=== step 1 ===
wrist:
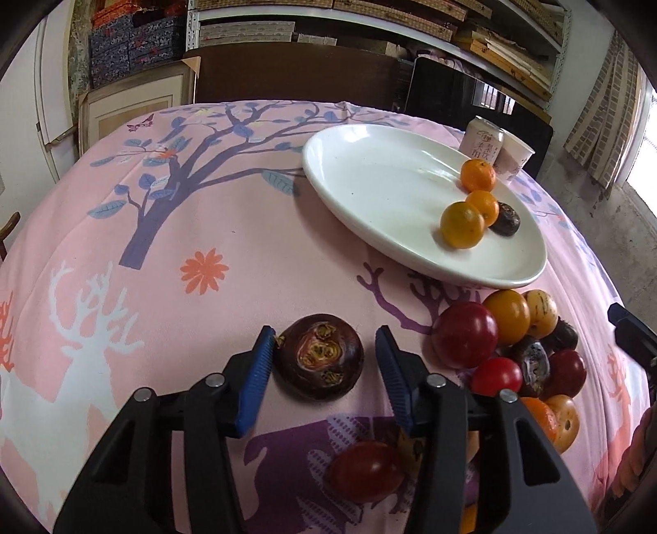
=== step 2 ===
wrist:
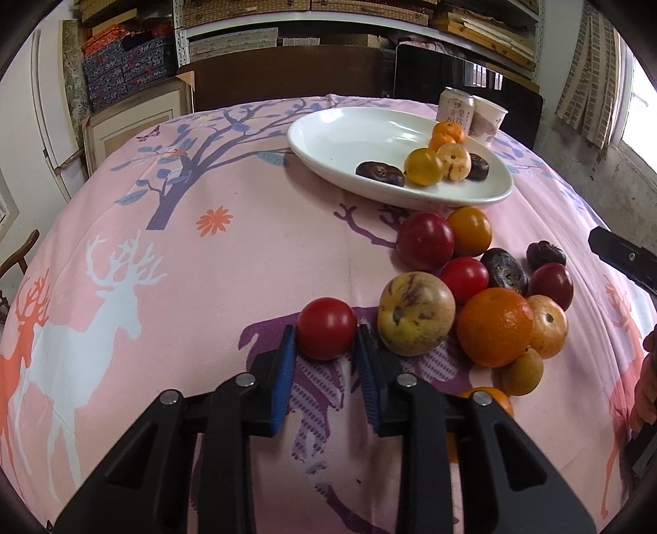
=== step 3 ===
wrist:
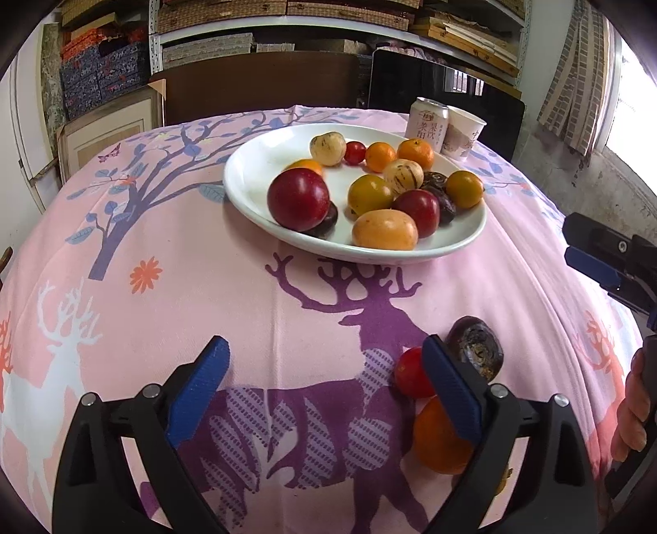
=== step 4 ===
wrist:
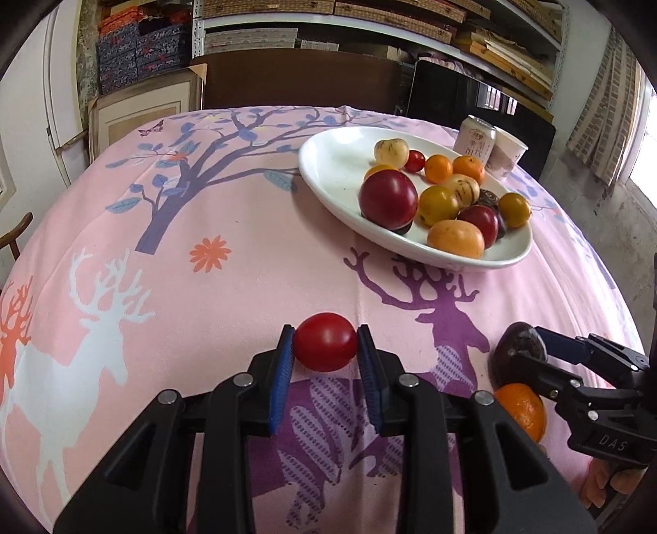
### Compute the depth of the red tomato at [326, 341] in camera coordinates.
10.8 cm

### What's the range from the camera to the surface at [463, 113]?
84.5 cm

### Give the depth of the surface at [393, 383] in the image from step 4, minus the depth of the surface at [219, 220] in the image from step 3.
-12.4 cm

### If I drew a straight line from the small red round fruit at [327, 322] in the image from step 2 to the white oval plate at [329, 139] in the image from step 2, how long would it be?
25.0 cm

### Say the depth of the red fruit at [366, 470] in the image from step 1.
7.1 cm

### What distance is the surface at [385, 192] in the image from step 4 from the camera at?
14.4 cm

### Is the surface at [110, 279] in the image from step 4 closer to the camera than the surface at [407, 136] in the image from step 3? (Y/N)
Y

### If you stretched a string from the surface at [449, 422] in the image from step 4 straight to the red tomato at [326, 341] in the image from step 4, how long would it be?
6.2 cm

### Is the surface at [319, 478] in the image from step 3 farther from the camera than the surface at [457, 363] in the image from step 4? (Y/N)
N

